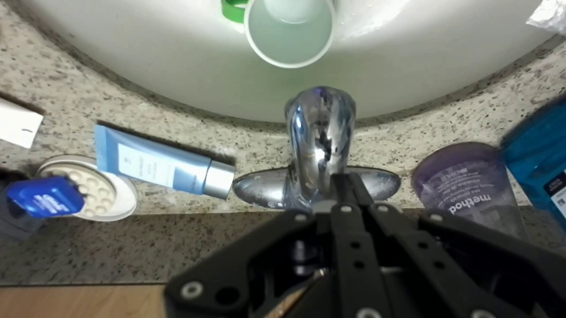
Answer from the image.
The distance from the camera to the blue tube is 274 millimetres.
Taking depth into account, the tap at pixel <321, 109> and the blue tube at pixel <132, 157> are 176 millimetres apart.
The tap at pixel <321, 109> sits 185 millimetres from the camera.
